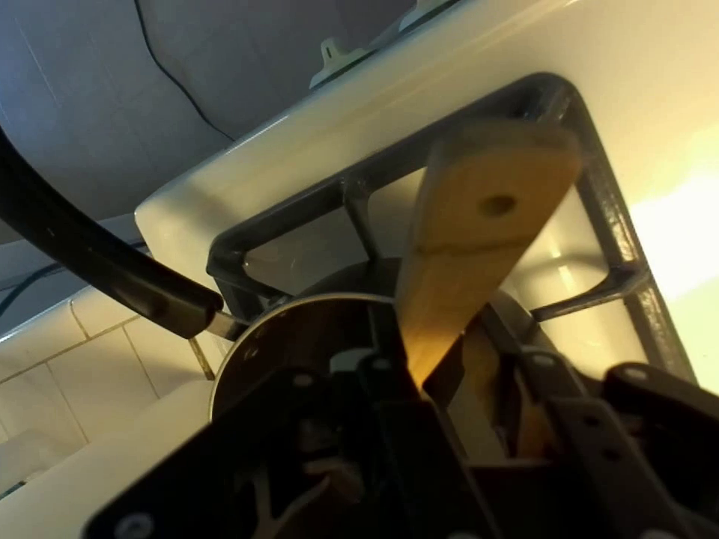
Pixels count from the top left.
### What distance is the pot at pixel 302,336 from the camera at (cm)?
~32.9 cm

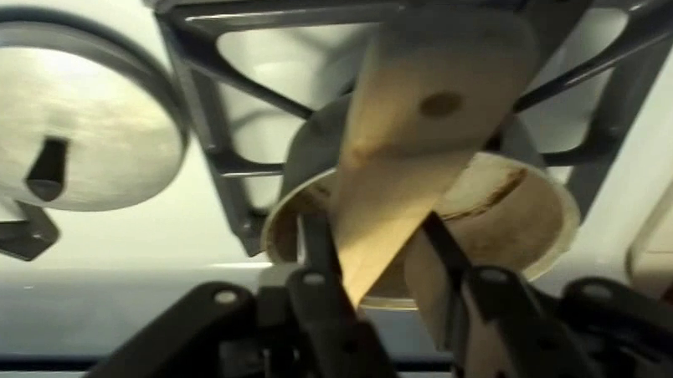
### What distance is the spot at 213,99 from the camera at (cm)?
~37.5 cm

